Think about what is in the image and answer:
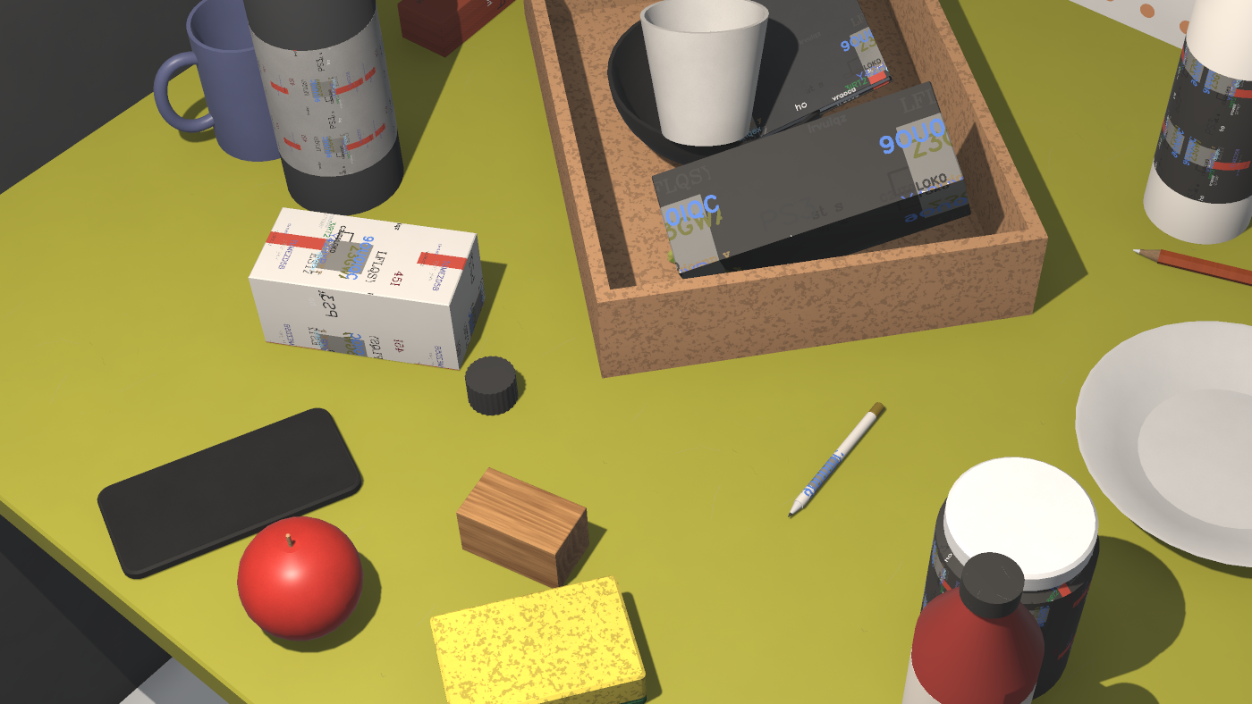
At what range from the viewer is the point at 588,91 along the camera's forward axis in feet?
4.547

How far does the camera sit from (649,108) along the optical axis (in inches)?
53.18

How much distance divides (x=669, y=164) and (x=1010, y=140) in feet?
0.849

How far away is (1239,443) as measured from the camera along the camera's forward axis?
1.138m

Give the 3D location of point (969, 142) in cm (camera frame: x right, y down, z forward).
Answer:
(24.6, -15.0, 127.3)

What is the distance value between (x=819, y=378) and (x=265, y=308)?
376mm

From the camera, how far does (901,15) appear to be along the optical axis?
140.3cm

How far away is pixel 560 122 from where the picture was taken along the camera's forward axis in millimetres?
1255

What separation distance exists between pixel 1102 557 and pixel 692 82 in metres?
0.413

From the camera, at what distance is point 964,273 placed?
117.9 cm

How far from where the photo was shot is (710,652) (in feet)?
3.454

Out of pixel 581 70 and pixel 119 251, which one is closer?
pixel 119 251

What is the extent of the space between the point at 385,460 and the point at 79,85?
1.550 feet

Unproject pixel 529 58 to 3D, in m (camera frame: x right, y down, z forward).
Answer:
(-0.077, -0.235, 1.419)

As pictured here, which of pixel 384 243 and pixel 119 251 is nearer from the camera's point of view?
pixel 384 243

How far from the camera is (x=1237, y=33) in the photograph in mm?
1127

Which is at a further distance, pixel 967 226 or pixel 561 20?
pixel 561 20
